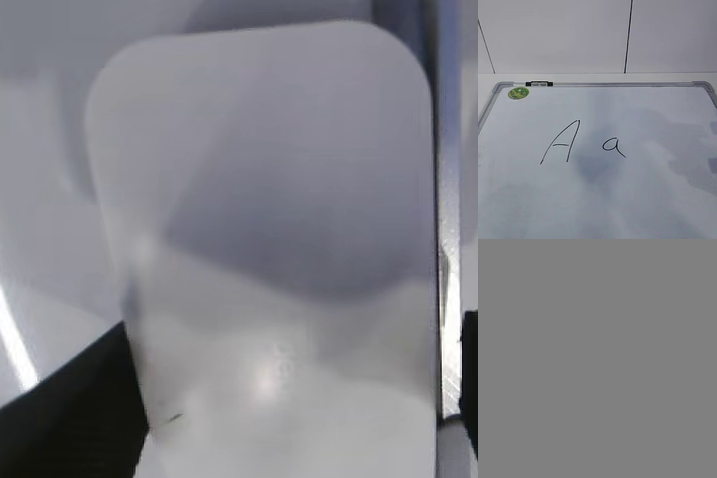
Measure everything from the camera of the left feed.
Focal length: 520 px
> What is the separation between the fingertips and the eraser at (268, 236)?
0.036 m from the fingertips.
